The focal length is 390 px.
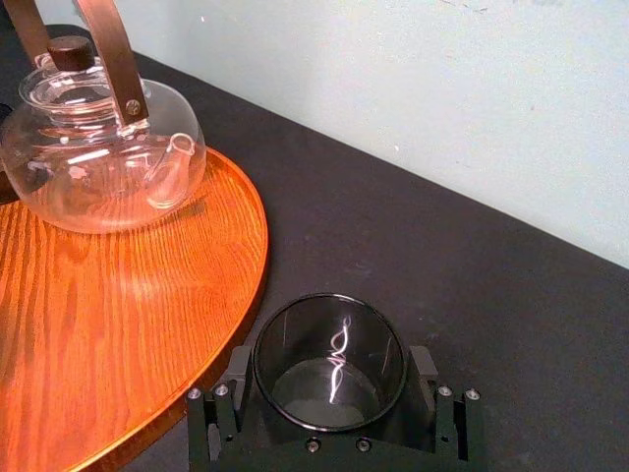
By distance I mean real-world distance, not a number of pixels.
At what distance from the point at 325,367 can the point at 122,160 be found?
0.186m

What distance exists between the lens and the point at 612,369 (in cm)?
22.2

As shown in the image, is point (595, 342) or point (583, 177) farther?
point (583, 177)

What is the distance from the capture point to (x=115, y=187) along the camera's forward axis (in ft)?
0.849

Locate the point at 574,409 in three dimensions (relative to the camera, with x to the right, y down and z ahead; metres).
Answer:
(0.138, 0.090, 0.205)

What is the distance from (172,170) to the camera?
261 mm

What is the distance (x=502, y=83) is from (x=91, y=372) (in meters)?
0.330

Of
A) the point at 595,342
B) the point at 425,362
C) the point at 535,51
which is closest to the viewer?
the point at 425,362

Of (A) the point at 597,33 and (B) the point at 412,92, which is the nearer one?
(A) the point at 597,33

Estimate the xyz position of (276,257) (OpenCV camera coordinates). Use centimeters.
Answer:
(-2.9, 1.1, 28.3)

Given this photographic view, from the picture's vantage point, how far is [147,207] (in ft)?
0.896

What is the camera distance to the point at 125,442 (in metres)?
0.172

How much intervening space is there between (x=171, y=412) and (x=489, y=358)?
0.582 feet

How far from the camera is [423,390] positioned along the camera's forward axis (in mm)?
157

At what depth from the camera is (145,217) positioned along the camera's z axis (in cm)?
27.9

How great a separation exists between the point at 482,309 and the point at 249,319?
0.491 ft

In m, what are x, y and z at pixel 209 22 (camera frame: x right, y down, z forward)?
(-0.129, -0.265, 0.462)

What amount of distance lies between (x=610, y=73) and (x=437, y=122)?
0.401ft

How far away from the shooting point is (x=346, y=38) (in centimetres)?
35.1

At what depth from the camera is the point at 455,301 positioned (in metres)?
0.256

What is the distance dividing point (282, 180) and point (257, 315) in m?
0.150

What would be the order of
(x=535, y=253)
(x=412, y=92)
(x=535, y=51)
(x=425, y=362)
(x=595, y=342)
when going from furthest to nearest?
(x=412, y=92), (x=535, y=253), (x=535, y=51), (x=595, y=342), (x=425, y=362)
